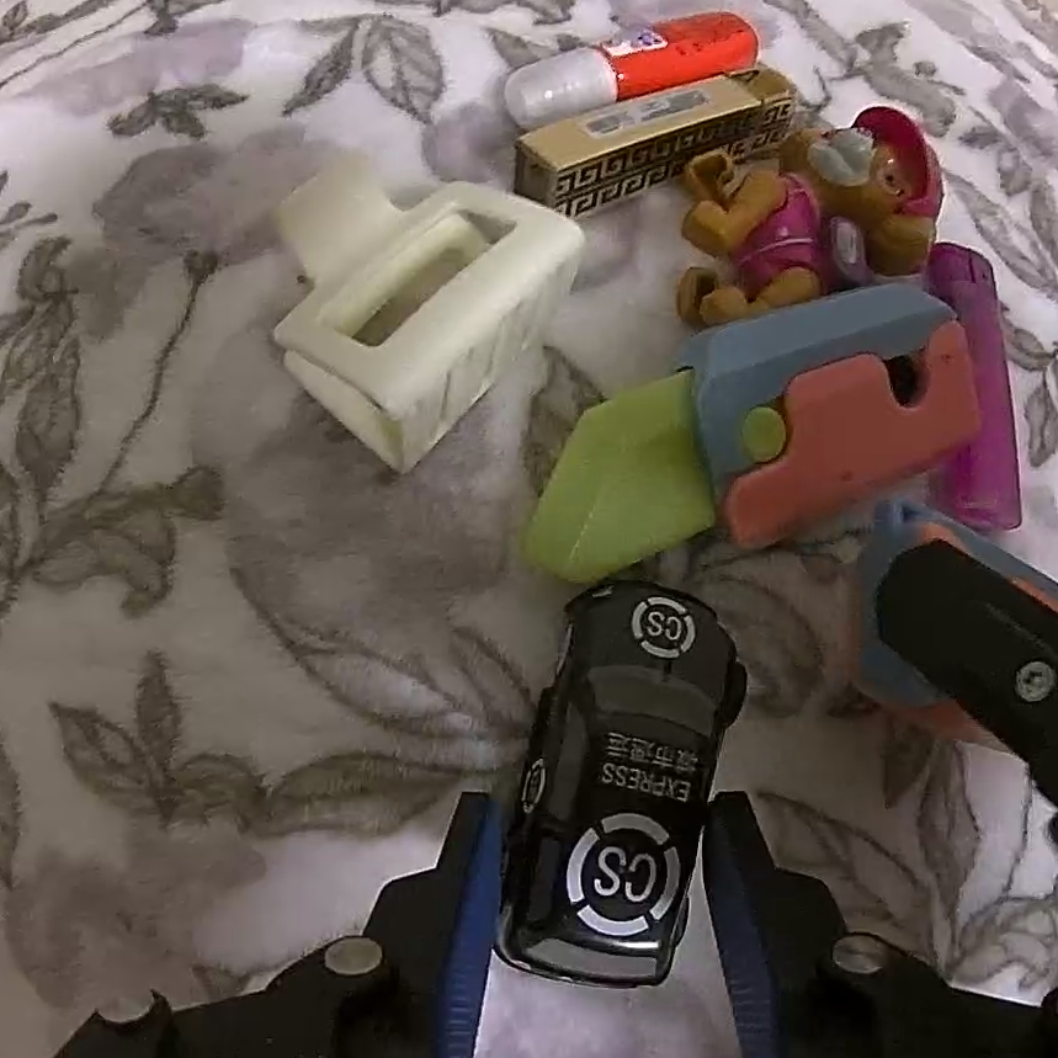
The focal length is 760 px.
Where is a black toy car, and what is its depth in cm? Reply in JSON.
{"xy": [643, 700], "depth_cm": 12.4}
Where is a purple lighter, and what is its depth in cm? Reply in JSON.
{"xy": [978, 489], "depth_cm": 15.7}
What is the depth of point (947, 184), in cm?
18.7
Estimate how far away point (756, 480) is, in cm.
13.2
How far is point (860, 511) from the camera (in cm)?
15.9
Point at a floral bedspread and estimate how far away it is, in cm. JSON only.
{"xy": [47, 671], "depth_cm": 11.9}
